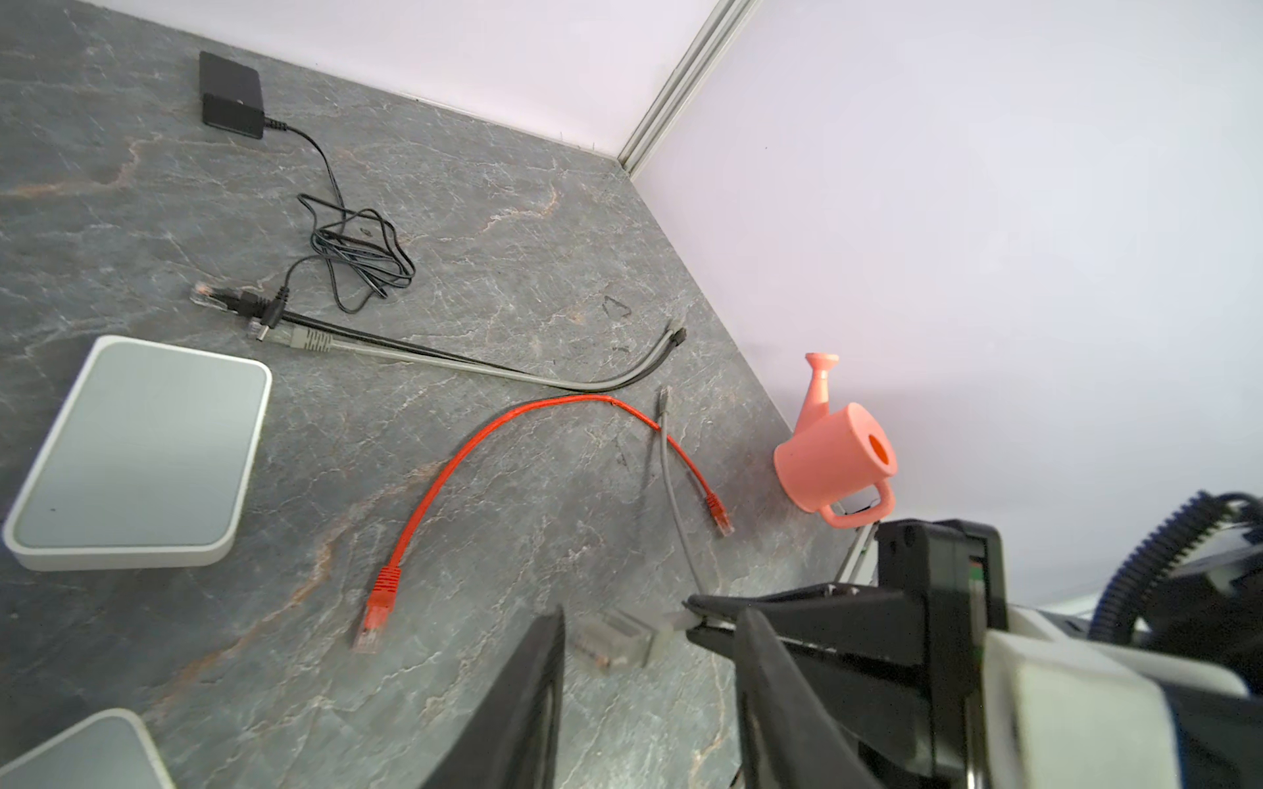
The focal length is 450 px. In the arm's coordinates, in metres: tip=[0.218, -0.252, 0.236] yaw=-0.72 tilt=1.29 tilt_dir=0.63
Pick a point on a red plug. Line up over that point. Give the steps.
Red plug: at (383, 593)
Spot straight below the gripper: (368, 760)
Error right in the picture ≈ -0.021 m (measured parallel to the ground, though from here the point appears right of the landing spot)
Error up in the picture ≈ 0.068 m
Picture right, in the arm's axes = (cos(yaw), sin(yaw)) = (cos(-0.72), sin(-0.72)) = (0.752, -0.659)
Picture up, in the arm's axes = (-sin(yaw), cos(yaw)) = (0.659, 0.752)
Move = error right × picture right + error up × picture up = -0.021 × (0.752, -0.659) + 0.068 × (0.659, 0.752) = (0.029, 0.065) m
New position = tip + move = (0.218, -0.252) + (0.029, 0.065) = (0.247, -0.187) m
Distance to move = √(0.029² + 0.065²) = 0.071 m
Lined up before moving (within 0.02 m)? 0.071 ≥ 0.02, so no
